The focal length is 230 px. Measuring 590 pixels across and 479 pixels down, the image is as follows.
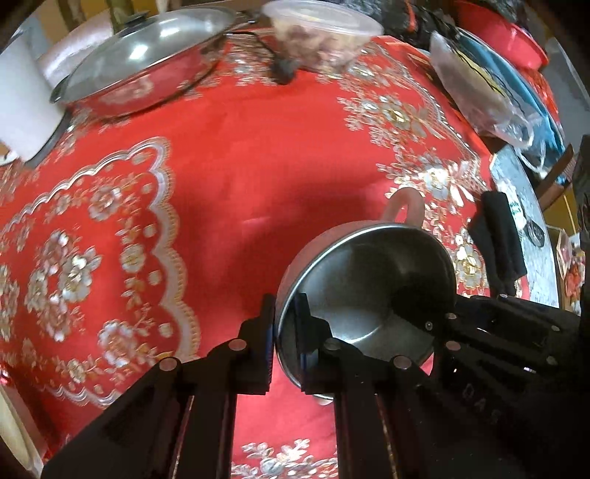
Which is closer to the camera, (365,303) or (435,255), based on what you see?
(435,255)

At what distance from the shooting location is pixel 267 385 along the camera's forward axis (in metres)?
0.07

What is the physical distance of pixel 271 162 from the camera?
0.681ft

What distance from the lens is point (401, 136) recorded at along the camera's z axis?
9.26 inches

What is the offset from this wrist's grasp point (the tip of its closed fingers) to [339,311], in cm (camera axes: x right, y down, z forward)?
(3.4, 0.8, 0.3)

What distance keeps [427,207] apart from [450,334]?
177mm

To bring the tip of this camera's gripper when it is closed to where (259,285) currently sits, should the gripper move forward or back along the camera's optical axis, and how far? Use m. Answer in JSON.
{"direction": "forward", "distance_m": 0.046}

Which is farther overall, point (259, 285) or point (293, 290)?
point (259, 285)

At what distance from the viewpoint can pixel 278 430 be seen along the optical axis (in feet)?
0.47

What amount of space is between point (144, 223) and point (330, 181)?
7.07 inches

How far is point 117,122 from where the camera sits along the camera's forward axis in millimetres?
215

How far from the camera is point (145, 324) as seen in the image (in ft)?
0.52

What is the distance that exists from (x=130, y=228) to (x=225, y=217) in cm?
9.5

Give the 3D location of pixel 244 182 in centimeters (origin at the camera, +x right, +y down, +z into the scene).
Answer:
(-3.6, -5.4, 20.0)

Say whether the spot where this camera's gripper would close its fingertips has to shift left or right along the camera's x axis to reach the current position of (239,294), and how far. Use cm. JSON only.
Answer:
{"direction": "left", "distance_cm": 3.5}

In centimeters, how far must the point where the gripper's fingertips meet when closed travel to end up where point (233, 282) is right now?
6.0

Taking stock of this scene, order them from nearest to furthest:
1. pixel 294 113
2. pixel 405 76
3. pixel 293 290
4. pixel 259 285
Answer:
pixel 293 290 < pixel 259 285 < pixel 294 113 < pixel 405 76

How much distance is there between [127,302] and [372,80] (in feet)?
1.38

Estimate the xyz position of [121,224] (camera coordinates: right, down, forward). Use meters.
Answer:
(-0.158, -0.017, 0.180)

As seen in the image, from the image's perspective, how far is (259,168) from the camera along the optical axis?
0.20 metres

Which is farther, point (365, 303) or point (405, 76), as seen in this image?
point (405, 76)

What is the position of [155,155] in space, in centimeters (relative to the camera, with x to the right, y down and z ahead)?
(-13.8, -9.3, 20.3)

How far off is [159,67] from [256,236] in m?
0.20

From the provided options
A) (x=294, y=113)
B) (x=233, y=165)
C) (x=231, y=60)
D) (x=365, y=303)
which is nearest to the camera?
(x=365, y=303)

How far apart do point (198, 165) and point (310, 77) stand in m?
0.20

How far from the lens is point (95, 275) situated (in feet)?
0.54

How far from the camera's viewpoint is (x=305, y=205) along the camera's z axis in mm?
198
